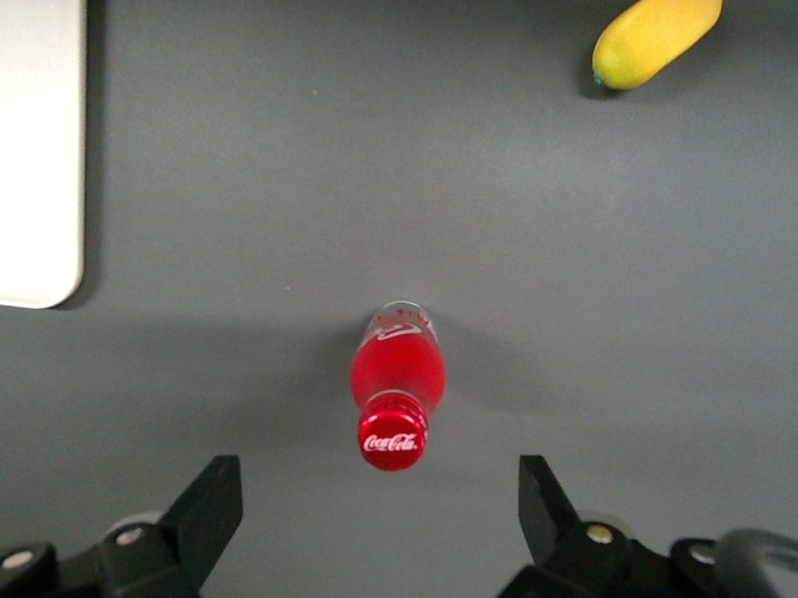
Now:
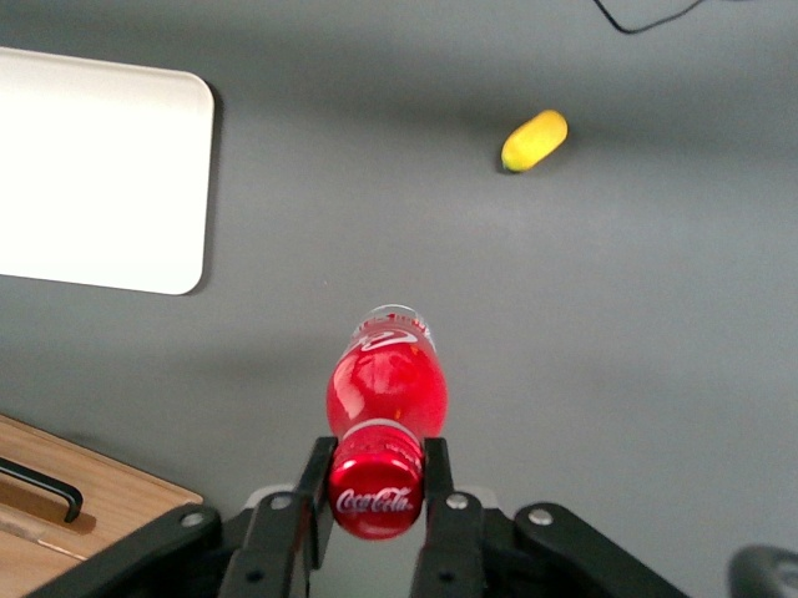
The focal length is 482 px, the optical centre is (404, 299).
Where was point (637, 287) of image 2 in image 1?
out of view
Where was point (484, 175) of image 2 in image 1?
[558, 98]
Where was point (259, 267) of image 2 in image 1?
[177, 261]
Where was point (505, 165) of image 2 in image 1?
[599, 78]
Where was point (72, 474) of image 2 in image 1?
out of view
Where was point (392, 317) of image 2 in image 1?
moved
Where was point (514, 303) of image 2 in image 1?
[606, 320]
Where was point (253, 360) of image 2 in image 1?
[173, 414]
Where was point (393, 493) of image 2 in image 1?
moved
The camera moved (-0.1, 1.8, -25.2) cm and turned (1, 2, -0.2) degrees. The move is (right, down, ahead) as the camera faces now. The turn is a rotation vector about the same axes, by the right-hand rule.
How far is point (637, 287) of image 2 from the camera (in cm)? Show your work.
Same point in image 1: out of view, so can't triangulate
Depth by eye ≈ 62.8 cm
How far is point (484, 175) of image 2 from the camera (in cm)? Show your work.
Same point in image 1: (558, 98)
Lens distortion: small
With the camera's turn undone = (558, 98) rotated by (-1, -2, 0.2) degrees = (539, 110)
Disparity in y = 110 − 175 = -65 px
Pixels from centre = 110 − 299 = -189 px
Depth = (focal length × move down − pixels from centre × move ahead) ÷ disparity = (482 × 1.8 − (-189) × (-25.2)) ÷ (-65) = (867.6 − 4762.8) ÷ (-65) = -3895.2 ÷ (-65) = 59.9 cm
